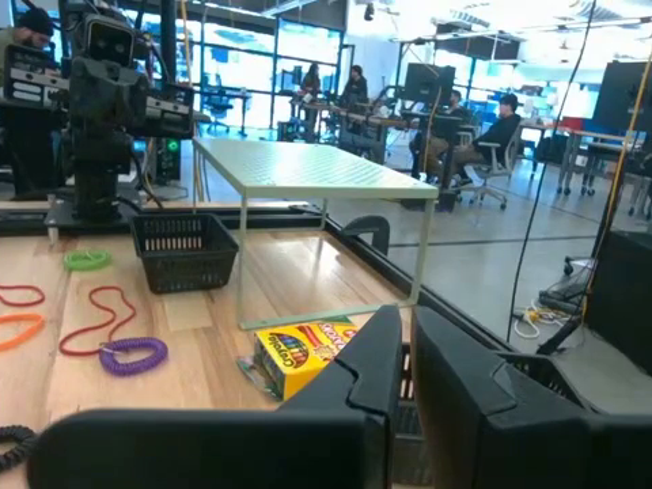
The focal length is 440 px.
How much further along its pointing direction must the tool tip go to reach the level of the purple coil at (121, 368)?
215mm
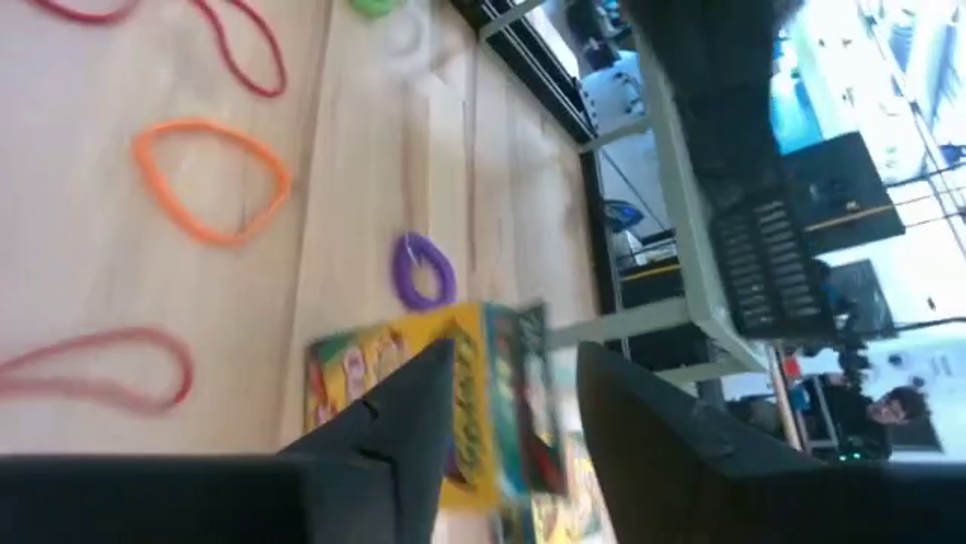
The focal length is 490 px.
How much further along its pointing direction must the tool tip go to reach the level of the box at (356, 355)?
88mm
